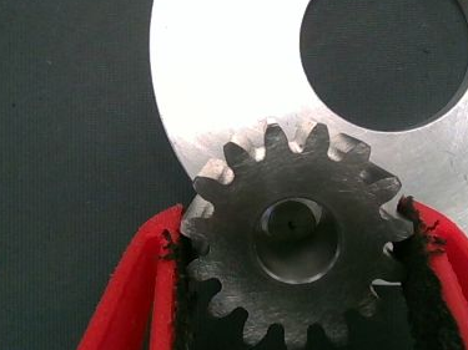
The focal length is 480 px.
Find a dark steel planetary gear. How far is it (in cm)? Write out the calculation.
Pixel: (292, 223)
Opposite edges: (208, 163), (376, 300)
Size in pixels = √((376 − 208)² + (300 − 163)²) = 217 px
Physical size ≈ 3.9 cm
Depth = focal length × physical size ÷ size in pixels = 480 × 3.9 ÷ 217 = 8.6 cm
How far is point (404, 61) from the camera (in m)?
0.14
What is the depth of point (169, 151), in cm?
13.9
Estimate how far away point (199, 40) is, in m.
0.13
